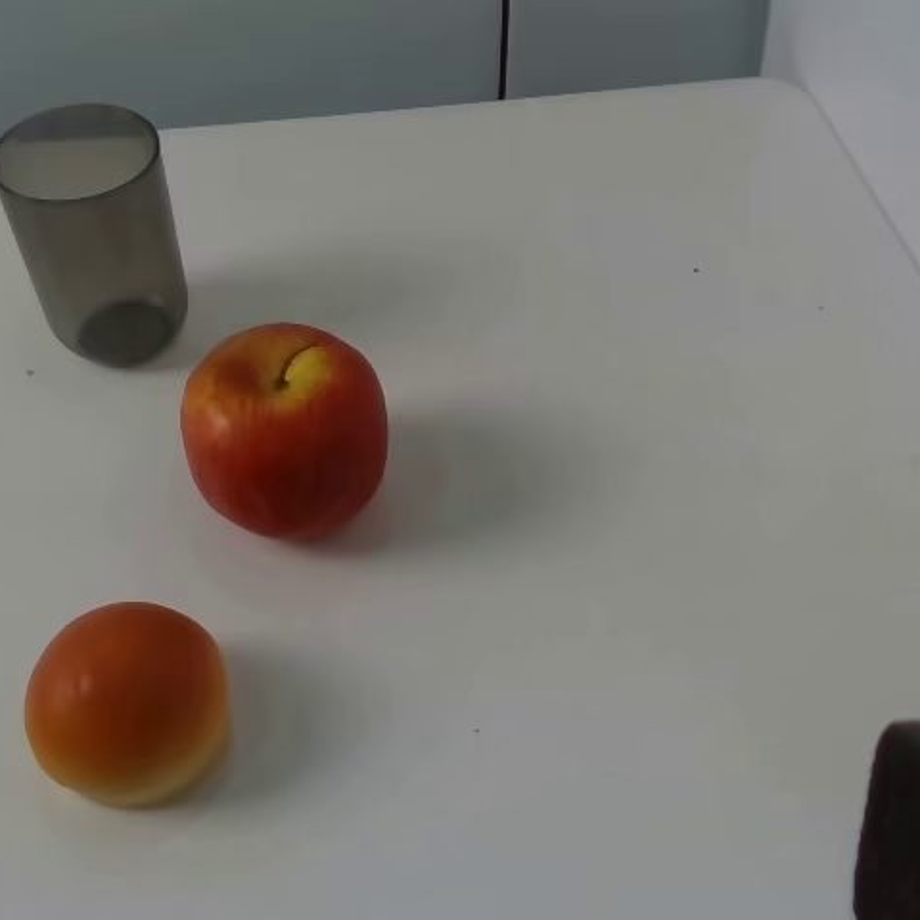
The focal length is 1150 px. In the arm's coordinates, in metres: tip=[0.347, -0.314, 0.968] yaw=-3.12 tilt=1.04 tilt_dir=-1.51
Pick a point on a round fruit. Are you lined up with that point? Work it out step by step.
Round fruit: pixel (127, 690)
Spot straight below the gripper: below the picture
Gap right in the picture ~ -0.094 m
Gap up in the picture ~ 0.113 m
Picture right, in the arm's axes = (cos(yaw), sin(yaw)) = (cos(-3.12), sin(-3.12)) = (-1.000, -0.022)
Picture up, in the arm's axes = (-sin(yaw), cos(yaw)) = (0.022, -1.000)
Move = gap right * picture right + gap up * picture up = -0.094 * (-1.000, -0.022) + 0.113 * (0.022, -1.000) = (0.096, -0.111) m
Target = tip + move = (0.347, -0.314) + (0.096, -0.111) = (0.443, -0.425) m
Length of the move = sqrt(0.096**2 + (-0.111)**2) = 0.147 m
Lined up (within 0.02 m)? 0.147 >= 0.02, so no
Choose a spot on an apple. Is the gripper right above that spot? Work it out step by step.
Apple: pixel (284, 420)
Spot straight below the gripper: below the picture
Gap right in the picture ~ -0.047 m
Gap up in the picture ~ 0.210 m
Picture right, in the arm's axes = (cos(yaw), sin(yaw)) = (cos(-3.12), sin(-3.12)) = (-1.000, -0.022)
Picture up, in the arm's axes = (-sin(yaw), cos(yaw)) = (0.022, -1.000)
Move = gap right * picture right + gap up * picture up = -0.047 * (-1.000, -0.022) + 0.210 * (0.022, -1.000) = (0.052, -0.209) m
Target = tip + move = (0.347, -0.314) + (0.052, -0.209) = (0.399, -0.523) m
Length of the move = sqrt(0.052**2 + (-0.209)**2) = 0.215 m
Lined up (within 0.02 m)? 0.215 >= 0.02, so no
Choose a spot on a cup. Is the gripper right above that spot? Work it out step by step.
Cup: pixel (75, 171)
Spot straight below the gripper: below the picture
Gap right in the picture ~ -0.143 m
Gap up in the picture ~ 0.355 m
Picture right, in the arm's axes = (cos(yaw), sin(yaw)) = (cos(-3.12), sin(-3.12)) = (-1.000, -0.022)
Picture up, in the arm's axes = (-sin(yaw), cos(yaw)) = (0.022, -1.000)
Move = gap right * picture right + gap up * picture up = -0.143 * (-1.000, -0.022) + 0.355 * (0.022, -1.000) = (0.151, -0.352) m
Target = tip + move = (0.347, -0.314) + (0.151, -0.352) = (0.498, -0.666) m
Length of the move = sqrt(0.151**2 + (-0.352)**2) = 0.383 m
Lined up (within 0.02 m)? 0.383 >= 0.02, so no
